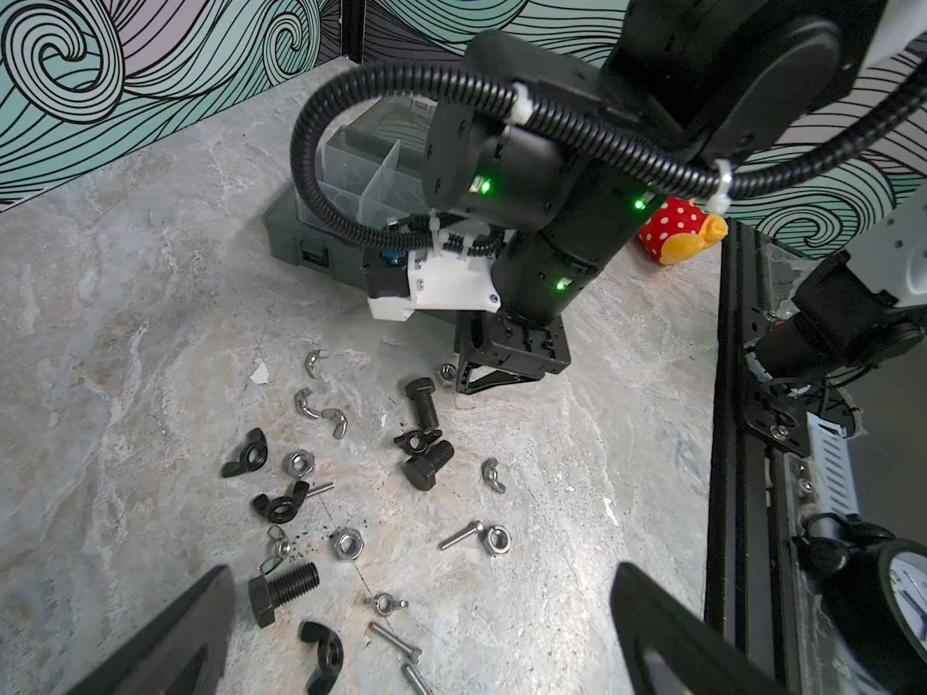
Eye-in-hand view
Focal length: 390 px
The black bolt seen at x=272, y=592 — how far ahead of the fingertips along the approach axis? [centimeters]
Looks like 9.3cm.
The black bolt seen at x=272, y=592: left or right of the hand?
left
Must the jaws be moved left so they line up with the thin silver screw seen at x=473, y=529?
nope
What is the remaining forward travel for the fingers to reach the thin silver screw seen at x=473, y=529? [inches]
Around 5.8in to go.
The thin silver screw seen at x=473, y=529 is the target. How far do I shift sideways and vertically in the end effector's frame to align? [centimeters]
It's 3.6cm right and 15.8cm down.
